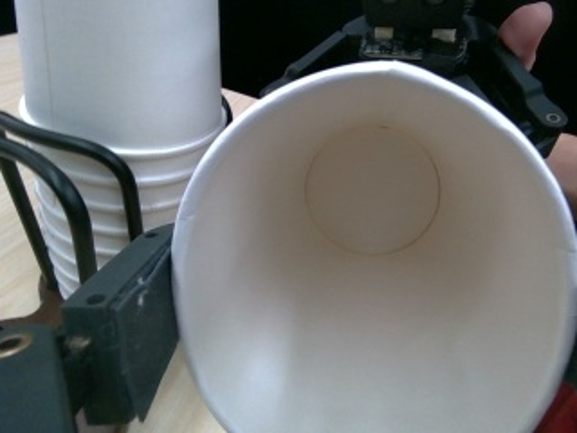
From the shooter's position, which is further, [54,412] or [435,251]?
[435,251]

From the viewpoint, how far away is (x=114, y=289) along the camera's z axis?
0.069 meters

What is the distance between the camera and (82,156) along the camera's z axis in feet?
0.530

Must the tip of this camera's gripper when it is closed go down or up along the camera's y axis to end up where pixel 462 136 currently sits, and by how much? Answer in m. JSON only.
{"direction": "up", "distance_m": 0.024}

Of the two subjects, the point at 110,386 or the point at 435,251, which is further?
the point at 435,251

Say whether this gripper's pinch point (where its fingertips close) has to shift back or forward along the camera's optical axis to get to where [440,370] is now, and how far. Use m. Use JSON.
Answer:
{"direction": "back", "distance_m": 0.022}

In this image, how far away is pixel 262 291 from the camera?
10.3cm

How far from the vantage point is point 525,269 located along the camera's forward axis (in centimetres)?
7.8

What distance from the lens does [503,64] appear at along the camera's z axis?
0.168 metres

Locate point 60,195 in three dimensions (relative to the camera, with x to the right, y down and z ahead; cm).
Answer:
(-7.7, -0.7, 13.6)

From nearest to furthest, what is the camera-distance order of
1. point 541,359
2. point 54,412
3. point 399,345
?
1. point 54,412
2. point 541,359
3. point 399,345

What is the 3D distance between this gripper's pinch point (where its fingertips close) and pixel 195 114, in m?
0.098

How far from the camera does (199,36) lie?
16.1cm

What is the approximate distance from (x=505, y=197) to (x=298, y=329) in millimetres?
61

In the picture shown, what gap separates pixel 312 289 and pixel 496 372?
0.179ft

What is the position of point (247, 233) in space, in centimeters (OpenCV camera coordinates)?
(-1.0, 0.4, 9.9)

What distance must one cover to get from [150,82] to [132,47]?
0.043ft

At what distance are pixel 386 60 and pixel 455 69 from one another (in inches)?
1.26

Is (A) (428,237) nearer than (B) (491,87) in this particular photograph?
Yes

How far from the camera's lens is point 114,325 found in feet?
0.212

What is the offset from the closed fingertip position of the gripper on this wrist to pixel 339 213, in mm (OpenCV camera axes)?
(1, -8, 20)

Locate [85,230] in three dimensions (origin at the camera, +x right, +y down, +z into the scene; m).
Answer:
(-0.071, 0.005, 0.142)

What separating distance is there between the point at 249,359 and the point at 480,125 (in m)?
0.071

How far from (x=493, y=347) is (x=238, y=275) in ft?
0.199

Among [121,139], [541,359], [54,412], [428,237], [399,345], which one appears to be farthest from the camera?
[121,139]

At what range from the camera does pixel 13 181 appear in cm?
19.0

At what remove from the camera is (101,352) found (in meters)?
0.066
